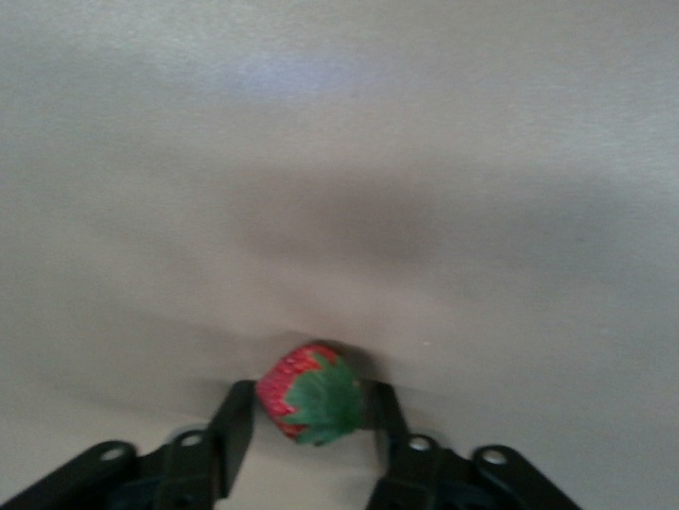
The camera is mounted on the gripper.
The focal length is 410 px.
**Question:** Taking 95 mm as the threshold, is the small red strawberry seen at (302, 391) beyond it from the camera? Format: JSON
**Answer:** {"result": true}

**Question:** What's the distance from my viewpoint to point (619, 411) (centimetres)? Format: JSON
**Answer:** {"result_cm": 15}

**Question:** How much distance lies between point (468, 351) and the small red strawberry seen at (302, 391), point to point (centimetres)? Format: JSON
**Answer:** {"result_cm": 6}

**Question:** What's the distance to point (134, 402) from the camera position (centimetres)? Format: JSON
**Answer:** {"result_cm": 16}

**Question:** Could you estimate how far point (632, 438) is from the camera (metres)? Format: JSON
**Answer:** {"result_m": 0.15}

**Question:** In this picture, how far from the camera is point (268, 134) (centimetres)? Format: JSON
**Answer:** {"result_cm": 12}

